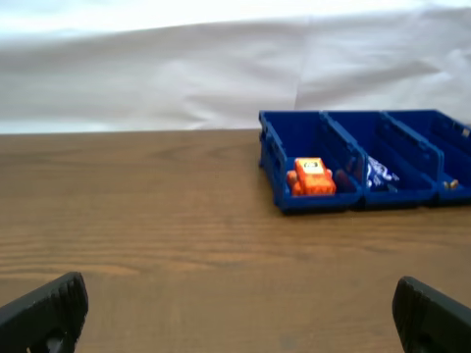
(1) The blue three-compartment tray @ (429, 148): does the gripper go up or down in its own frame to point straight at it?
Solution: It's down.
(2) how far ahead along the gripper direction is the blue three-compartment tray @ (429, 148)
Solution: 31.4 centimetres forward.
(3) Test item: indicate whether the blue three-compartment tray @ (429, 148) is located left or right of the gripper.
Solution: Easy: right.
